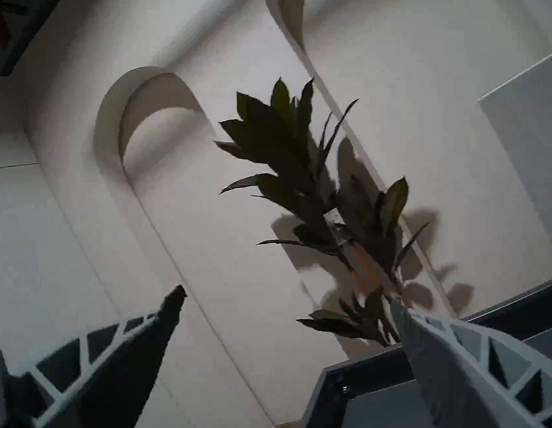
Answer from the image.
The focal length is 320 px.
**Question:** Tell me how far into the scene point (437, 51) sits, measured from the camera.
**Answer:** approximately 1.213 m

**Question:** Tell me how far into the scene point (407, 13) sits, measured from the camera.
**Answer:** approximately 1.228 m

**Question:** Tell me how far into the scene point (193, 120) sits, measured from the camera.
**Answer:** approximately 1.698 m

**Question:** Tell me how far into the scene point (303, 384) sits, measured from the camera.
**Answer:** approximately 1.751 m

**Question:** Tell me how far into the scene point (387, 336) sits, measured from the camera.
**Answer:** approximately 1.167 m

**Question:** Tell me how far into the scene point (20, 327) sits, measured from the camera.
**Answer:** approximately 1.425 m

